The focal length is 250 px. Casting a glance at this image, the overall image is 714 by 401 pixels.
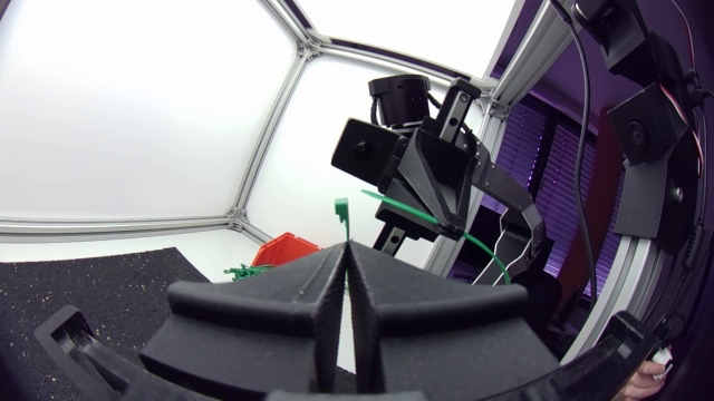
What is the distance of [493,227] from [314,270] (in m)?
1.843

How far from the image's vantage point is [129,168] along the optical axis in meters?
0.458

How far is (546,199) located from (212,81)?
9.411 ft

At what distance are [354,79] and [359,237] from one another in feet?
1.809

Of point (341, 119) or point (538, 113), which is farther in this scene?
point (538, 113)

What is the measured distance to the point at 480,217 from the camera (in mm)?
1582

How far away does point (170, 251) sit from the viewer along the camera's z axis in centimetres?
50.9

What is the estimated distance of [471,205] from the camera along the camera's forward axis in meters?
0.688

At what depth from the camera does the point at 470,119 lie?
73.7cm

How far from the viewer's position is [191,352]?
0.095ft

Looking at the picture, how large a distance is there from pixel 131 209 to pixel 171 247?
0.158 m

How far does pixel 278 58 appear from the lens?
0.808 meters

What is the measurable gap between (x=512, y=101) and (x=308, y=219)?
2.539 ft

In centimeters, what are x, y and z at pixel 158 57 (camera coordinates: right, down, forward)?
(-43.7, -29.0, 41.5)

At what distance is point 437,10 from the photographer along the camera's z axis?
0.463 metres

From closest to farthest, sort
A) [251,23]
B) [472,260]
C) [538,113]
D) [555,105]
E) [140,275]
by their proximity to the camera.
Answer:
[140,275], [251,23], [472,260], [555,105], [538,113]

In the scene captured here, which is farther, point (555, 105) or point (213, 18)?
point (555, 105)

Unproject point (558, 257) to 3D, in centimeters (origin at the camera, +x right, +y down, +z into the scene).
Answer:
(226.6, 81.6, 190.8)

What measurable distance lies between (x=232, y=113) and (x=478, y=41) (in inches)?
29.34

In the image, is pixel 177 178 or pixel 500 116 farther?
pixel 500 116

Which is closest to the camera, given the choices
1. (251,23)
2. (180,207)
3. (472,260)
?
(251,23)

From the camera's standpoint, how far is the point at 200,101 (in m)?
0.600

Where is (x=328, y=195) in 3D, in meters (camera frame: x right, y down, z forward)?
(-0.061, 0.046, 0.849)
